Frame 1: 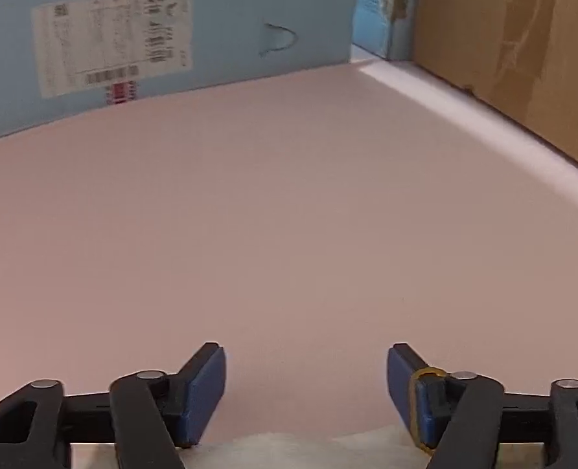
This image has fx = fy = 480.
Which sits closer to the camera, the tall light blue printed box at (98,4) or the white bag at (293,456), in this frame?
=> white bag
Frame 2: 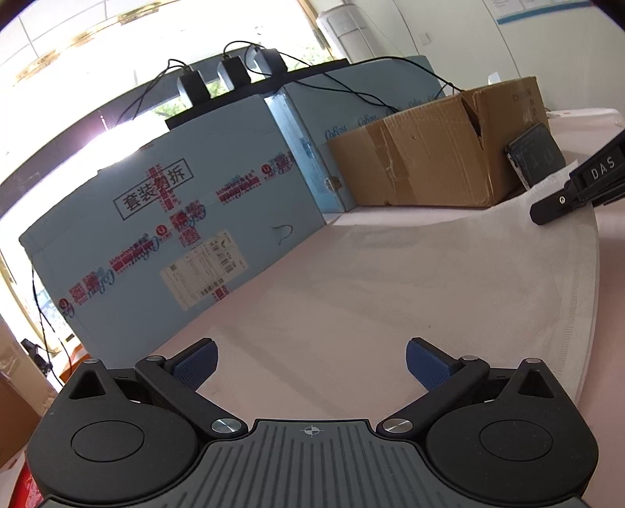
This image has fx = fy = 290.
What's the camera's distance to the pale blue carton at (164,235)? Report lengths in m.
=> 0.399
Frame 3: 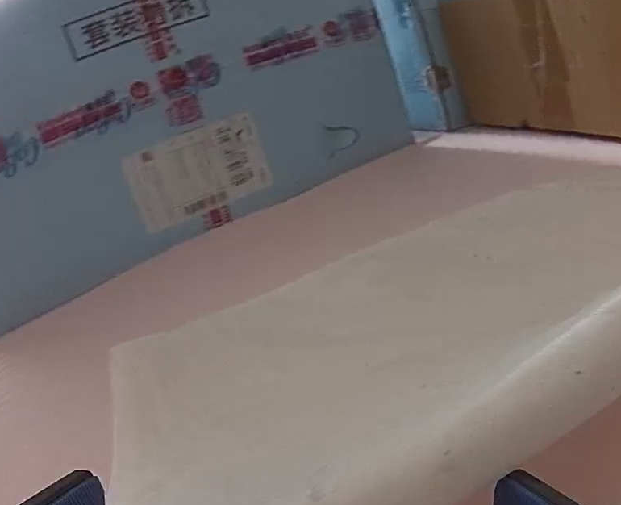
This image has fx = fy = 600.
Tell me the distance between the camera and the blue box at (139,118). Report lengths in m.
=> 0.510
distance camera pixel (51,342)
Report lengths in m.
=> 0.420
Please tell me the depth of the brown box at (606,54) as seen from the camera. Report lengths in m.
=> 0.425
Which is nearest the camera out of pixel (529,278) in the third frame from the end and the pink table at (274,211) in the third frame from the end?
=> pixel (529,278) in the third frame from the end
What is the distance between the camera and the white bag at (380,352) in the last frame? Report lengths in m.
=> 0.261
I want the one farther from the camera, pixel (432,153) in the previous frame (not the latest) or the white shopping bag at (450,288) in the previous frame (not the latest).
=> pixel (432,153) in the previous frame (not the latest)
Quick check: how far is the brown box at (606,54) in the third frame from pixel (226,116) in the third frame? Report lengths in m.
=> 0.336
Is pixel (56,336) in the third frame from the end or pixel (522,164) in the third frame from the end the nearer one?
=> pixel (56,336) in the third frame from the end
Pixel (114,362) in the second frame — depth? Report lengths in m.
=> 0.365
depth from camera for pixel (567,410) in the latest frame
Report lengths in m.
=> 0.176
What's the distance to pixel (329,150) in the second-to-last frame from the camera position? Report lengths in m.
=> 0.523
